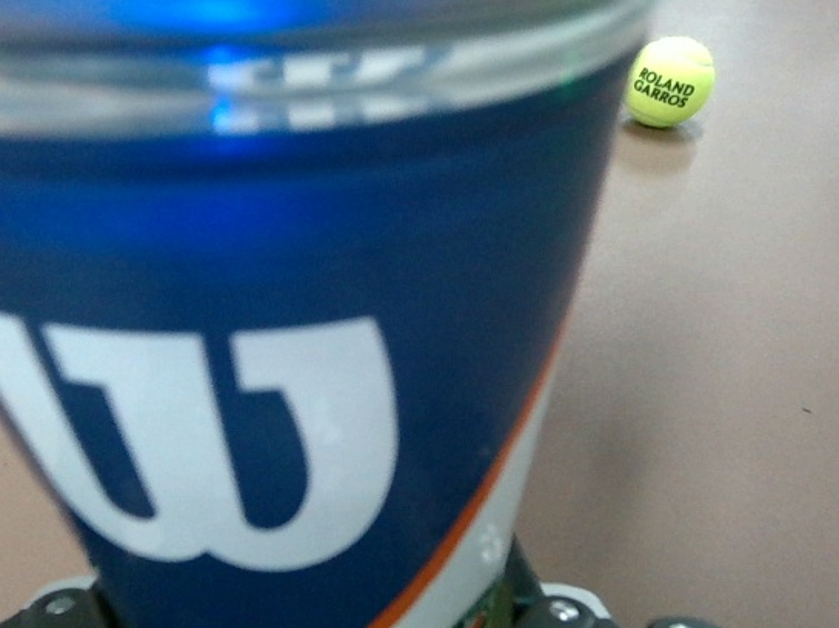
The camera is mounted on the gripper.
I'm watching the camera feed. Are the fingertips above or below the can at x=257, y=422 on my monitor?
below

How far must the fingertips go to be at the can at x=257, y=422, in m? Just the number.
0.09

